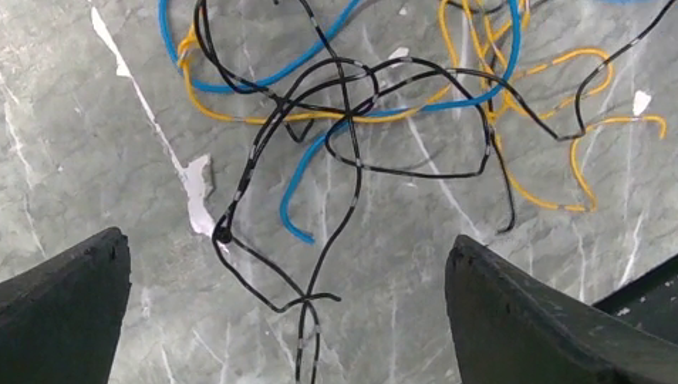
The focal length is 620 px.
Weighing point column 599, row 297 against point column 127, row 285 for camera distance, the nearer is point column 127, row 285.
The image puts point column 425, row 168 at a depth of 228 mm.
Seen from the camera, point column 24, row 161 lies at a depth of 188 mm.
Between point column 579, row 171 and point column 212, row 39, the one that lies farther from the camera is point column 579, row 171.
